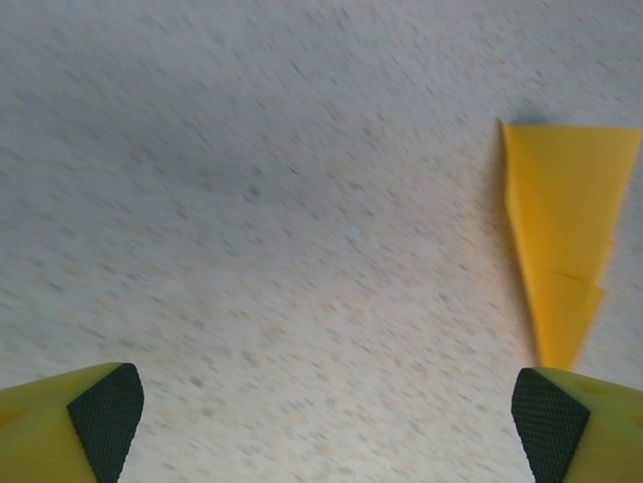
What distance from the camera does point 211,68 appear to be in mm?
226

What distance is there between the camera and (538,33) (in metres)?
0.322

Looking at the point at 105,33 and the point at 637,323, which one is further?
the point at 637,323

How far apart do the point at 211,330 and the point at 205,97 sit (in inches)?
5.13

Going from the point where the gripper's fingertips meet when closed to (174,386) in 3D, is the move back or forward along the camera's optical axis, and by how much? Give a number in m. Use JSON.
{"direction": "forward", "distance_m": 0.100}

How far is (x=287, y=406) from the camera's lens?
0.688ft

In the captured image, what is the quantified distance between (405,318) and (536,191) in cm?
12.8

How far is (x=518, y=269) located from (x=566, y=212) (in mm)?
48

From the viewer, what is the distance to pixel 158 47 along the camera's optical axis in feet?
0.716

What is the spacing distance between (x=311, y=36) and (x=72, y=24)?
0.135 meters

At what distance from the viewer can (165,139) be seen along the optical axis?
0.693 ft

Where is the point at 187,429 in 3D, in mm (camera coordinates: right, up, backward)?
(-66, -93, -192)

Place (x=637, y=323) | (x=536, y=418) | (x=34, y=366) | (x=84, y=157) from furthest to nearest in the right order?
(x=637, y=323) → (x=84, y=157) → (x=34, y=366) → (x=536, y=418)

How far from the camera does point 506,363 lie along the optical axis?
0.853 ft

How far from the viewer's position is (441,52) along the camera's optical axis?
28.5cm

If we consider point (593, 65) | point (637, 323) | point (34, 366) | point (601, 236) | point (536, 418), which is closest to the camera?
point (536, 418)

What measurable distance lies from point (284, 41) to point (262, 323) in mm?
173

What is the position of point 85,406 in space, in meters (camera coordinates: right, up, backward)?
(-0.045, -0.031, -0.074)

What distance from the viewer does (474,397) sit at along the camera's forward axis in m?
0.248

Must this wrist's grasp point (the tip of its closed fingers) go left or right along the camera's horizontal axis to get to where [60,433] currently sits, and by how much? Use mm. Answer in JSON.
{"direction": "left", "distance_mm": 47}

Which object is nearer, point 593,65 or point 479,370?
point 479,370

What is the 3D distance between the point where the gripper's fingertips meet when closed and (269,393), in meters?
0.127

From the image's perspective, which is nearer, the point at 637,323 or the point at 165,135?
the point at 165,135

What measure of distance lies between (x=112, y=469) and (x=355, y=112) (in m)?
0.225

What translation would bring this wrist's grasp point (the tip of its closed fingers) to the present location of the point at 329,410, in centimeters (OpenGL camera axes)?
(0.3, -5.9, -12.3)

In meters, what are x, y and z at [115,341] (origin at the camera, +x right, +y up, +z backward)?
(-0.100, -0.049, -0.188)

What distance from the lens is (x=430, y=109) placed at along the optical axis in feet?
0.896
